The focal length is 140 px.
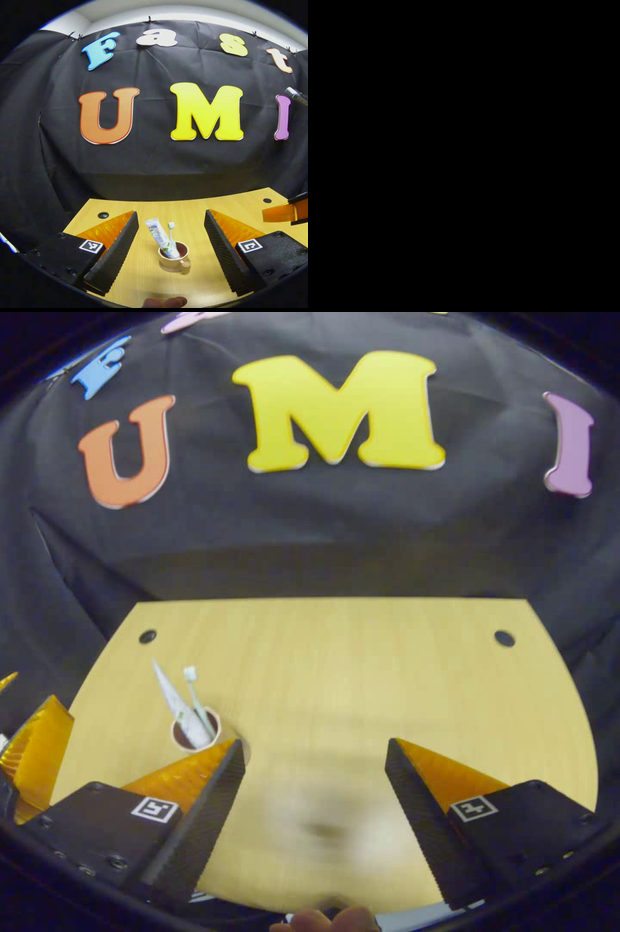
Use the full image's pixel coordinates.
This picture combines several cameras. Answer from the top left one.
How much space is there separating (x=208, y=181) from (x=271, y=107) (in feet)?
1.95

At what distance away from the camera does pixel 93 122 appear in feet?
1.95

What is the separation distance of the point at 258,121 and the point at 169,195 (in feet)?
2.08

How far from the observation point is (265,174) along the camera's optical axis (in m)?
0.59

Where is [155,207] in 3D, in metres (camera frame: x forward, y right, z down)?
(0.609, 0.000, 0.290)

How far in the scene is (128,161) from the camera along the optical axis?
0.62 m

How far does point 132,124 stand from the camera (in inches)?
23.39

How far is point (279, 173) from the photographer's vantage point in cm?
58.5

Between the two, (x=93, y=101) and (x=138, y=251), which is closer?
(x=138, y=251)

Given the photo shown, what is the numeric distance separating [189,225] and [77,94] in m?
0.87

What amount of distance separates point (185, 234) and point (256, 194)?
53.1cm

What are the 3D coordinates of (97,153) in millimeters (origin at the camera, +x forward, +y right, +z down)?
(615, -269, -5)

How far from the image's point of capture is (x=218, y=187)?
628 mm

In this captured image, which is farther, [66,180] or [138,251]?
[66,180]

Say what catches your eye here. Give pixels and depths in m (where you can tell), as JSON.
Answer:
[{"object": "light wooden desktop", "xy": [196, 209], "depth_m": 0.570}, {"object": "side handle", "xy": [185, 266]}, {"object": "pale green toothbrush", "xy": [172, 233]}]

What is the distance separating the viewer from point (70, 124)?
0.58 metres

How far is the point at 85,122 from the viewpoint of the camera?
0.60m
